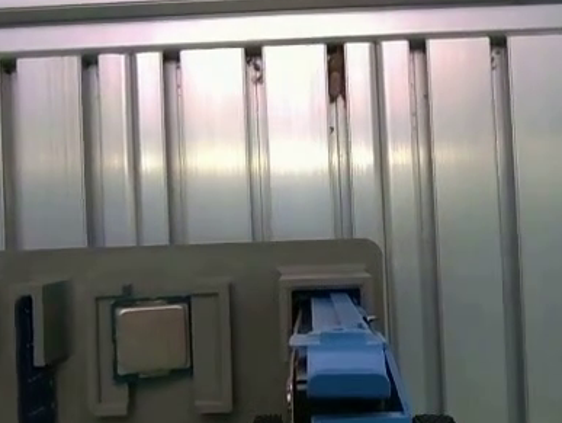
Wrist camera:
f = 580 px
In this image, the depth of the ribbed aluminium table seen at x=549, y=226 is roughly 27.2 centimetres.
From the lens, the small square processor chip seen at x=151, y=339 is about 26.0 centimetres away.
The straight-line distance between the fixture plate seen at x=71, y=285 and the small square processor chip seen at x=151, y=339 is 4.6 centimetres.
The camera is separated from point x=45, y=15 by 29.1 centimetres.
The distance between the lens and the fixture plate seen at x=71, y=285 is 27.0 centimetres.
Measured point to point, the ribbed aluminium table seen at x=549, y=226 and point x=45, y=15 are 26.8 centimetres apart.
